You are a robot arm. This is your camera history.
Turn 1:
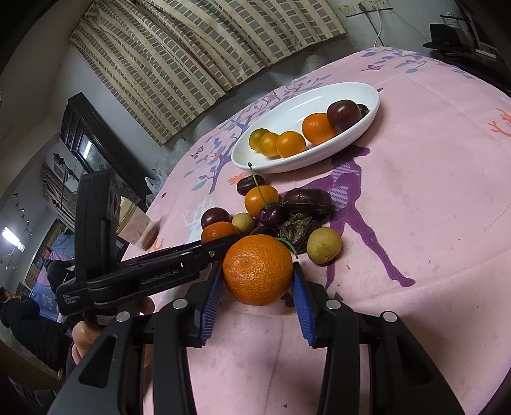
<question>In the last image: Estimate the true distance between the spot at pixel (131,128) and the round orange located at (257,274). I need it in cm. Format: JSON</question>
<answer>{"value_cm": 173.2}</answer>
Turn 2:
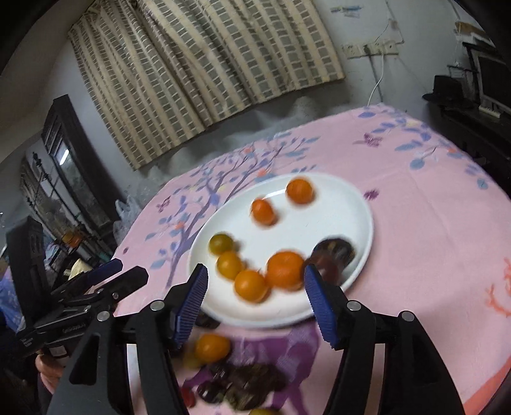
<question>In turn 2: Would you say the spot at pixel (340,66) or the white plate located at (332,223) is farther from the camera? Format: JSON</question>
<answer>{"value": "spot at pixel (340,66)"}</answer>
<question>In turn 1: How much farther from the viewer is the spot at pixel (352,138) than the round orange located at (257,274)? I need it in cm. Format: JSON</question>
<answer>{"value_cm": 7.7}</answer>
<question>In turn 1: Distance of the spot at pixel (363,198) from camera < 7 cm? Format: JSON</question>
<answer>{"value": false}</answer>
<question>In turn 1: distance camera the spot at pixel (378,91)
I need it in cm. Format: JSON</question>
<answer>{"value_cm": 23.8}</answer>
